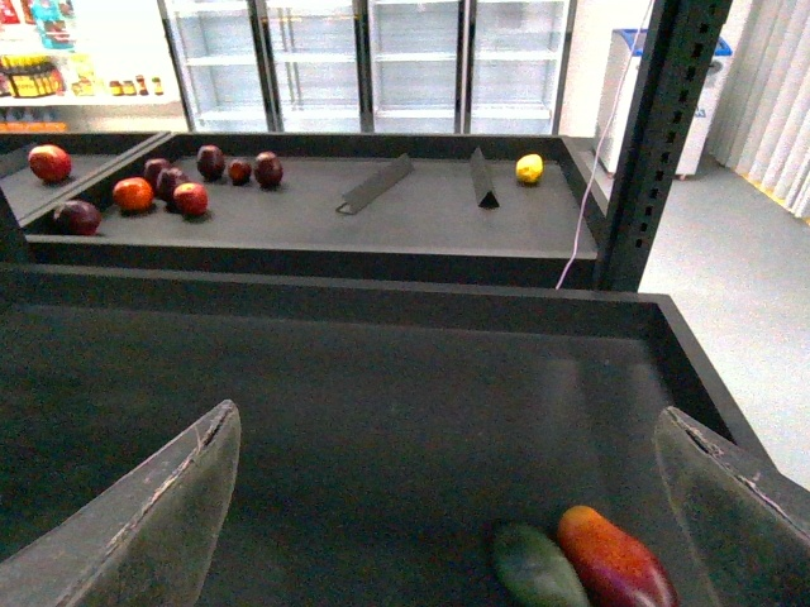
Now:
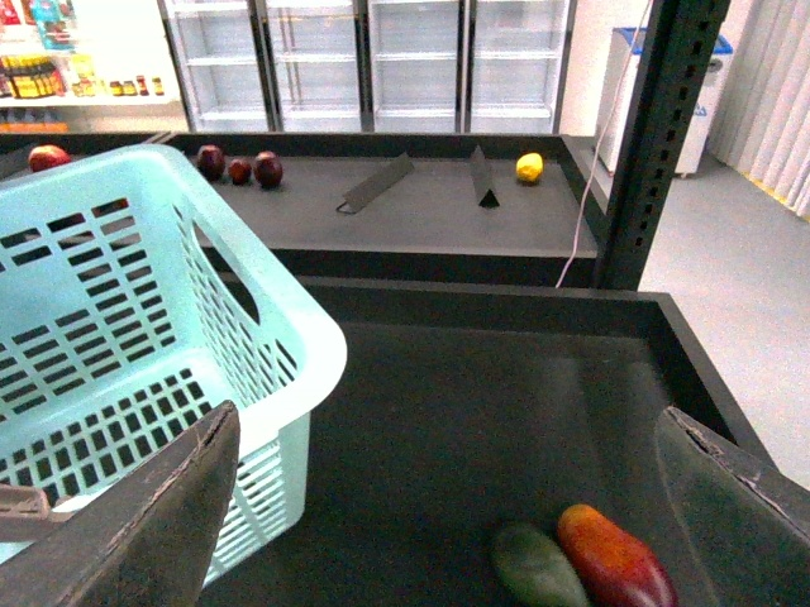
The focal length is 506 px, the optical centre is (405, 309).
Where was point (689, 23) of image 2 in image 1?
[690, 25]
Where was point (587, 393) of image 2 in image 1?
[587, 395]
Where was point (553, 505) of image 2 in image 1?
[553, 506]
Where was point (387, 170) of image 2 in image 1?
[387, 170]
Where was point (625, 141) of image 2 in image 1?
[626, 142]
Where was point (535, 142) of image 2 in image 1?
[535, 143]
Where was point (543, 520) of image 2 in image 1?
[543, 522]
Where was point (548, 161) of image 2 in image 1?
[548, 162]
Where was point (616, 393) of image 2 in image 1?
[616, 395]
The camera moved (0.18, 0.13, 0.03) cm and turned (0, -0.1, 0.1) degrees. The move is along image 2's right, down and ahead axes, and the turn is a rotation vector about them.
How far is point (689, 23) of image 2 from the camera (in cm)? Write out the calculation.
In image 1: (690, 25)
Lens distortion: small
Corrected for the turn = (690, 25) rotated by (0, 0.1, -0.1) degrees = (691, 24)
Shift in x = 691 − 689 = 2 px, too small to triangulate
Estimated depth ≈ 57.7 cm
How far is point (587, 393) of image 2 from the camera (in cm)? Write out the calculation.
In image 1: (587, 395)
Lens distortion: small
Corrected for the turn = (587, 395) rotated by (0, 0.1, -0.1) degrees = (588, 395)
Shift in y = 395 − 393 = 2 px, too small to triangulate
Estimated depth ≈ 69.1 cm
